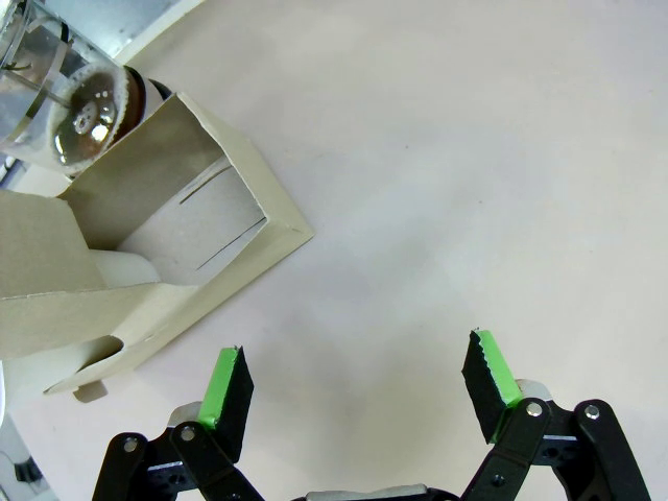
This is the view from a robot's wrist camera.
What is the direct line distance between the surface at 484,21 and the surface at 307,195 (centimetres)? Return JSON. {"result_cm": 19.1}
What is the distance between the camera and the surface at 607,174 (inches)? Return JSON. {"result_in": 8.4}
